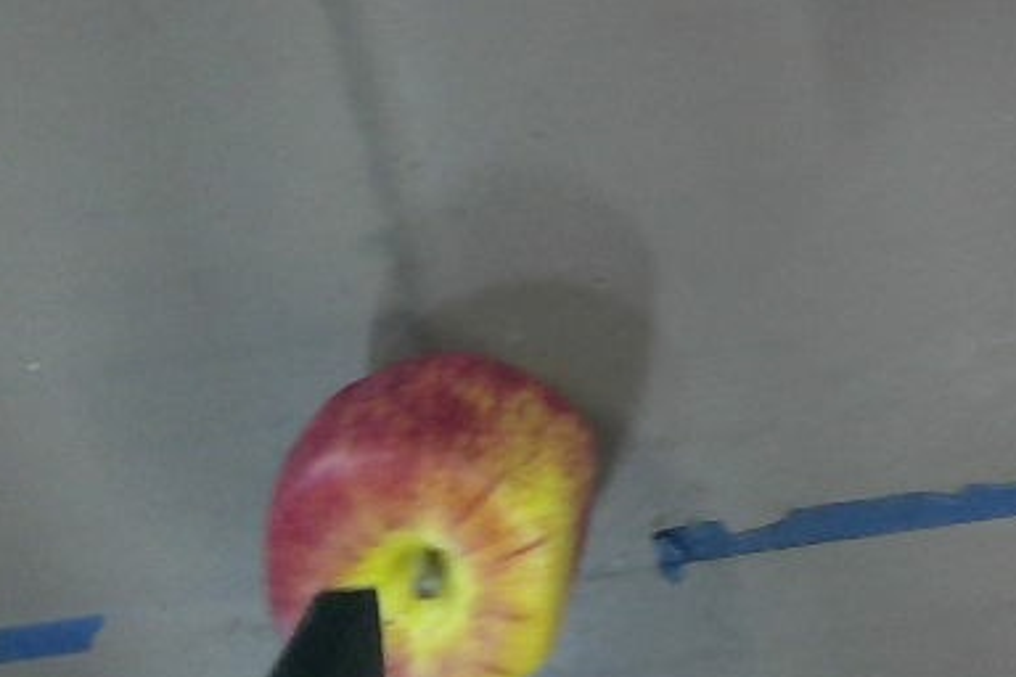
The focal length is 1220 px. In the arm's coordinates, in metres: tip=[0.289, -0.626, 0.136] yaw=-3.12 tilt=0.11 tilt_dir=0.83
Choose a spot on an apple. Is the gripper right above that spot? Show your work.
Apple: pixel (437, 482)
Spot straight below the gripper: (755, 315)
Error right in the image: about -0.061 m
Error up in the image: about -0.016 m
Image right, in the arm's axes = (cos(yaw), sin(yaw)) = (cos(-3.12), sin(-3.12)) = (-1.000, -0.022)
Image up, in the arm's axes = (-sin(yaw), cos(yaw)) = (0.022, -1.000)
Move = error right * image right + error up * image up = -0.061 * (-1.000, -0.022) + (-0.016) * (0.022, -1.000) = (0.061, 0.017) m
Goal = tip + move = (0.289, -0.626) + (0.061, 0.017) = (0.350, -0.609) m
Length of the move = sqrt(0.061^2 + 0.017^2) = 0.063 m
Lined up (within 0.02 m)? 0.063 >= 0.02, so no
